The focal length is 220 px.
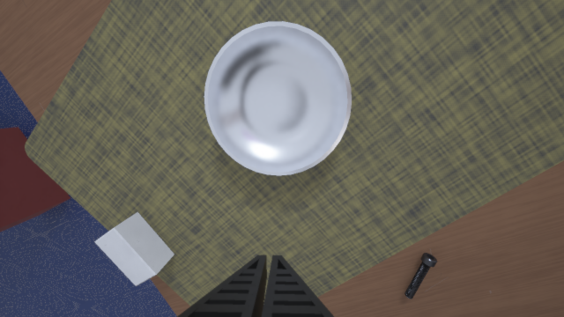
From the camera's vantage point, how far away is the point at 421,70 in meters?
0.17

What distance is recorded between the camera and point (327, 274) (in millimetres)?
241

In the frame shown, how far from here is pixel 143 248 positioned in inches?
9.30

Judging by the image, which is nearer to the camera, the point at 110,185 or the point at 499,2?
the point at 499,2

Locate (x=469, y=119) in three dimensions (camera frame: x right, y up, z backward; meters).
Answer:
(0.154, 0.032, -0.178)

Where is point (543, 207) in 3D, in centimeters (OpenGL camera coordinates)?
(22.8, -4.3, -18.9)

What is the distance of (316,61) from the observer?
17.1 centimetres

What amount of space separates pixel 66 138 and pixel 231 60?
0.712 feet

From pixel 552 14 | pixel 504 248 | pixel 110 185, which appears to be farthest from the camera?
pixel 110 185

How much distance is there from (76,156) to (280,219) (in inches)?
9.53

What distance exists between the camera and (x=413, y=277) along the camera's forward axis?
221 mm

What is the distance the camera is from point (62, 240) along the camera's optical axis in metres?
1.44

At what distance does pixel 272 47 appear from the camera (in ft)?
0.57

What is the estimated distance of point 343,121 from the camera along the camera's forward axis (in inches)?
6.60

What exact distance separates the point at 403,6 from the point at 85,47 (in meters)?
0.28

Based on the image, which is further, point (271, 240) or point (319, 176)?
point (271, 240)

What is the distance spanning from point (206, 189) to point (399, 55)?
8.58 inches
